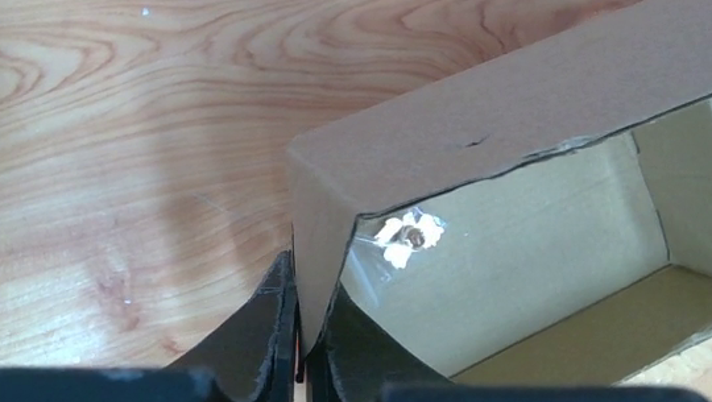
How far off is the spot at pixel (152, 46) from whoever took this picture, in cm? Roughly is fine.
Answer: That's 23 centimetres.
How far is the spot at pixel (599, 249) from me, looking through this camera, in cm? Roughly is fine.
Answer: 29 centimetres, roughly.
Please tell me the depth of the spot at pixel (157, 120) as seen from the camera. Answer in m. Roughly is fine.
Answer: Approximately 0.23 metres.
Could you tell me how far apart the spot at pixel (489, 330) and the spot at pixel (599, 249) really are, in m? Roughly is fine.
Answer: About 0.07 metres, straight-line.
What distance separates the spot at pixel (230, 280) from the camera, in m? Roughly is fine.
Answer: The camera is 0.24 metres from the spot at pixel (230, 280).
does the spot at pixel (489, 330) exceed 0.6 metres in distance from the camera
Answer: no
